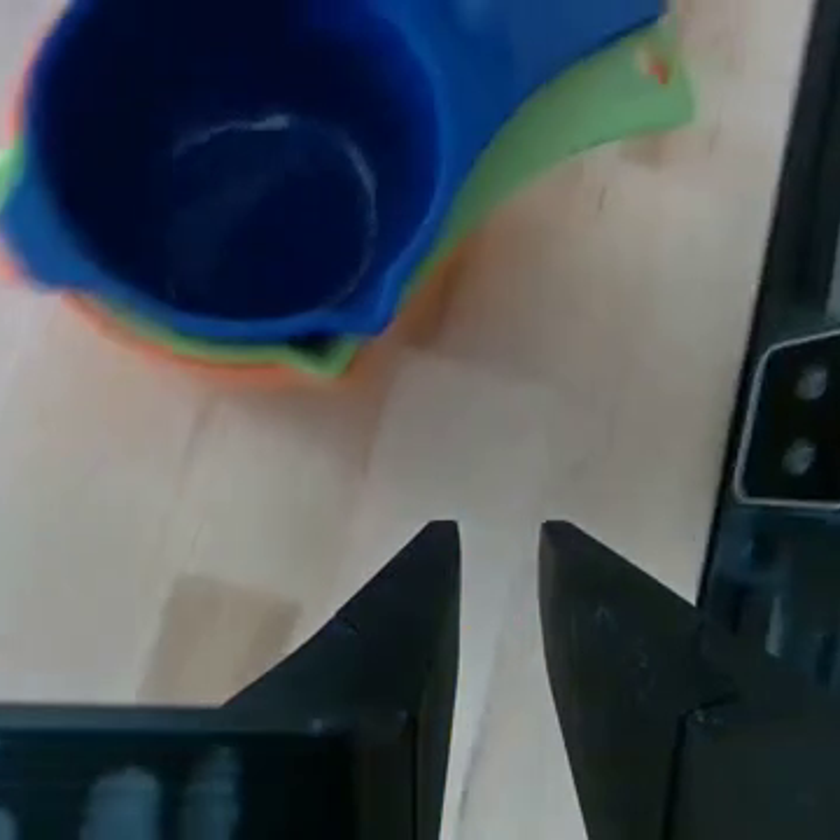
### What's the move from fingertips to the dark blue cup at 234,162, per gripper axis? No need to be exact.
6 centimeters to the left, 5 centimeters up and 9 centimeters forward.

